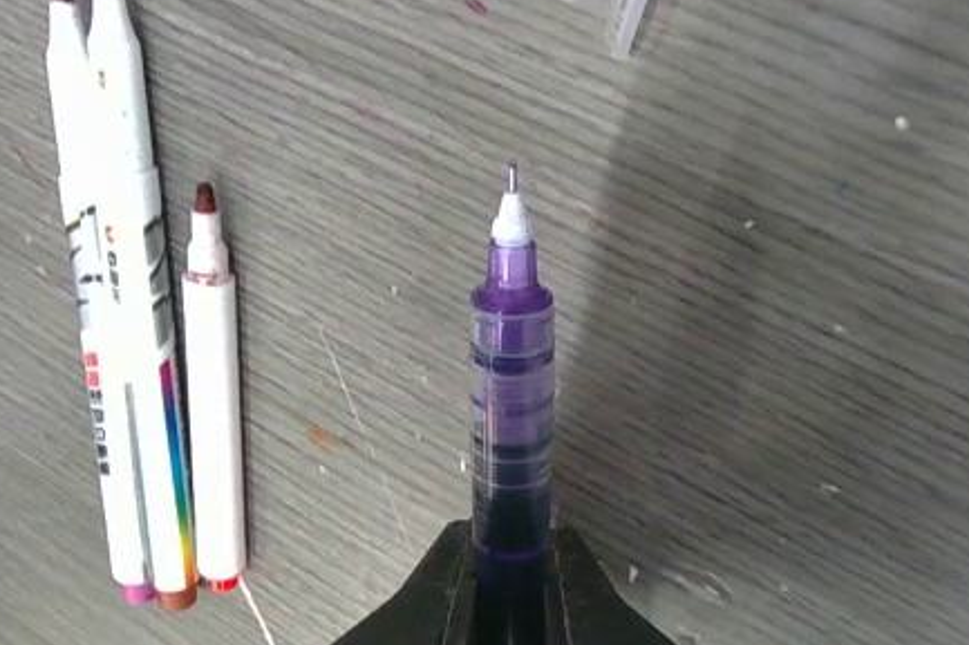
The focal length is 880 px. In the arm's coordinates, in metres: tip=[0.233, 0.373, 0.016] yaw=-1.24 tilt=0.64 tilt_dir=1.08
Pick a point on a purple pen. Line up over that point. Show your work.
Purple pen: pixel (515, 316)
Spot straight below the gripper: (524, 533)
Gap right in the image ≈ 0.019 m
Gap up in the image ≈ 0.050 m
Image right, in the arm's axes = (cos(yaw), sin(yaw)) = (cos(-1.24), sin(-1.24)) = (0.325, -0.946)
Image up, in the arm's axes = (-sin(yaw), cos(yaw)) = (0.946, 0.325)
Move = gap right * image right + gap up * image up = 0.019 * (0.325, -0.946) + 0.050 * (0.946, 0.325) = (0.053, -0.002) m
Target = tip + move = (0.233, 0.373) + (0.053, -0.002) = (0.286, 0.371) m
Distance to move = sqrt(0.053^2 + (-0.002)^2) = 0.053 m
Lined up already (within 0.02 m)? 0.053 >= 0.02, so no
